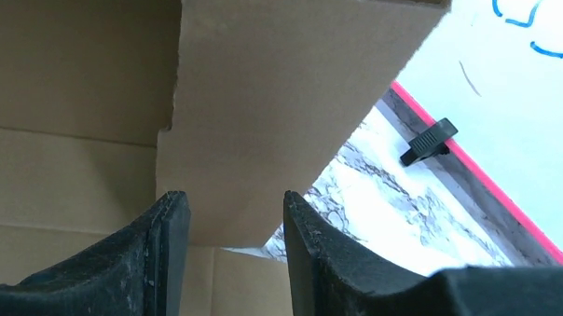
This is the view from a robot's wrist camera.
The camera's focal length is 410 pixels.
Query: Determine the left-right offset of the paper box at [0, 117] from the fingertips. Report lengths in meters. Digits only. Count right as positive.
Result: -0.139
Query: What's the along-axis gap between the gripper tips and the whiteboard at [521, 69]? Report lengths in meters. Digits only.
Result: 0.124
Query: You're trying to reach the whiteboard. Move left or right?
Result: right
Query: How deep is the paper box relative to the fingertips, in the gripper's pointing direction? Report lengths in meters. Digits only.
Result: 0.082
